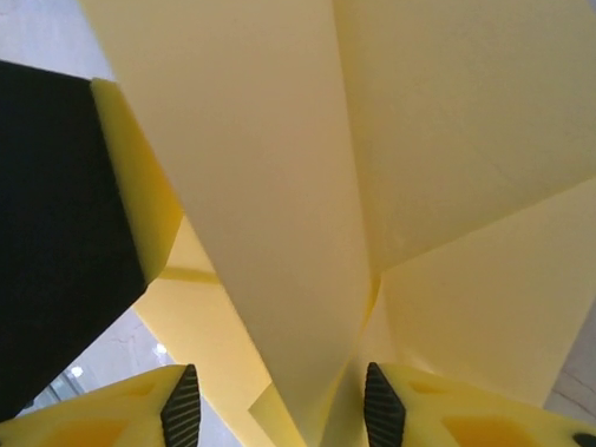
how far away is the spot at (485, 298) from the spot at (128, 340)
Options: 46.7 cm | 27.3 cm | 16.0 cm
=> 16.0 cm
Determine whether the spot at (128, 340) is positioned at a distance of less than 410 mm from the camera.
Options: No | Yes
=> Yes
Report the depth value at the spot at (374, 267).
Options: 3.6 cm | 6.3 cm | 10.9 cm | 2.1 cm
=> 10.9 cm
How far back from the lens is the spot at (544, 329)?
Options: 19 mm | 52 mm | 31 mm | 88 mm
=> 88 mm
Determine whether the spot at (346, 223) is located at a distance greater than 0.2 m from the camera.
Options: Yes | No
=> No
